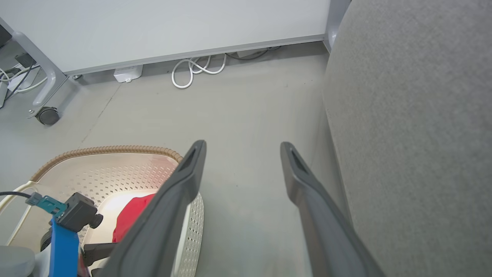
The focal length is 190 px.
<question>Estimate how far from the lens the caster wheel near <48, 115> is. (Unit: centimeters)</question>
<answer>60.3 cm</answer>
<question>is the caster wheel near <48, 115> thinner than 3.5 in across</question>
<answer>Yes</answer>
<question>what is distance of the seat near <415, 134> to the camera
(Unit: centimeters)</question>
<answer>13.0 cm</answer>
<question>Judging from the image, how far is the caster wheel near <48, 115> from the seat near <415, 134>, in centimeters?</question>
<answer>92.1 cm</answer>
